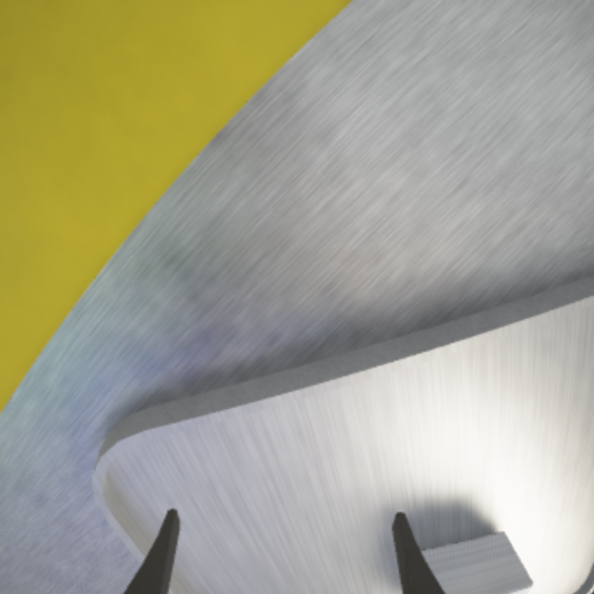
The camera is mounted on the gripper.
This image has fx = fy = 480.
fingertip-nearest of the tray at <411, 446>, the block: the tray
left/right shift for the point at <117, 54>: 2 inches to the left
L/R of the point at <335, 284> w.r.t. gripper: right
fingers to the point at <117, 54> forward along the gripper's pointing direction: 2 inches
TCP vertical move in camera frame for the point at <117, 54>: up
